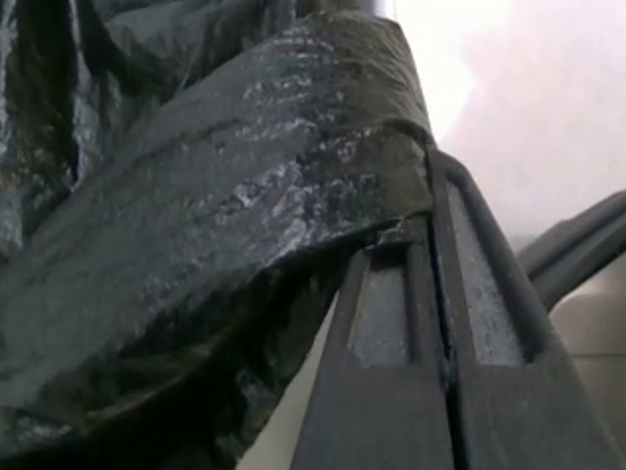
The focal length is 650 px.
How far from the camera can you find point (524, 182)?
567mm

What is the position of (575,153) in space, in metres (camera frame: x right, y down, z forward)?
(0.245, -0.076, 0.580)

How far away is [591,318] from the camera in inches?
11.65

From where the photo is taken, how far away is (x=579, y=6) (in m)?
0.576

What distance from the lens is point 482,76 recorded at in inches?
21.72

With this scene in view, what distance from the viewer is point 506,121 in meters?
0.560

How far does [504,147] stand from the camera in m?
0.560

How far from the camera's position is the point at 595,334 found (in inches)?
11.72

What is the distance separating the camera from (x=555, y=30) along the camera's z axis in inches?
22.43

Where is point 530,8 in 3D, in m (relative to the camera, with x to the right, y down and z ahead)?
(0.198, -0.206, 0.561)

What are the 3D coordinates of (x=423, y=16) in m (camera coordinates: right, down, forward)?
(0.094, -0.186, 0.533)

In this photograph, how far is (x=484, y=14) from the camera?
0.549 meters
